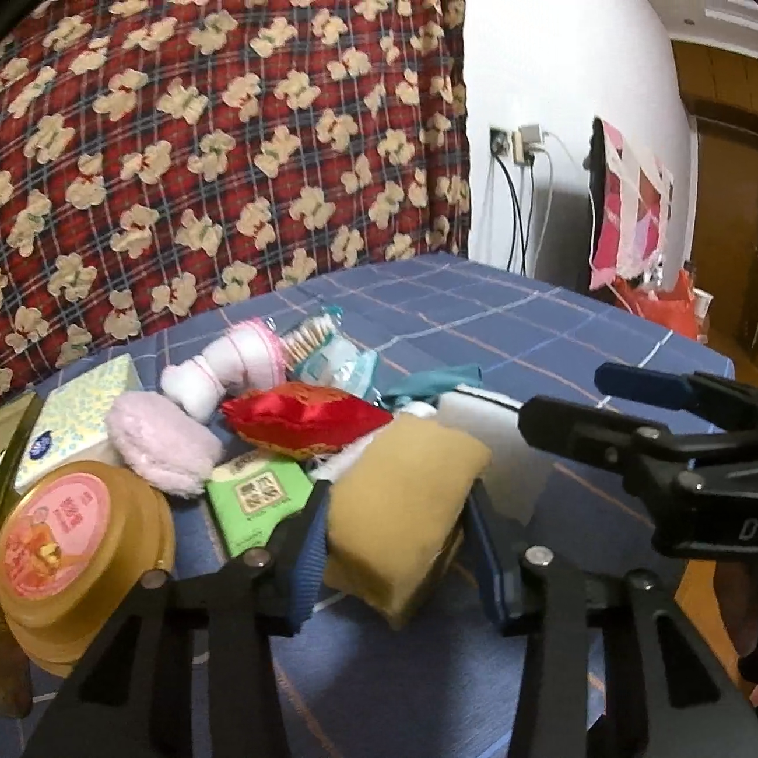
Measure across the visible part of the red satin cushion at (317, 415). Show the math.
Physical size ≈ 7.1 cm
Edge pixels: (238, 434), (370, 403)
Apparent size = √((370 - 238)² + (434 - 403)²) = 136 px
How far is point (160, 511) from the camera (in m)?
0.13
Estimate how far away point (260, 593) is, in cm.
6.6
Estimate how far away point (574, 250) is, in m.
0.84
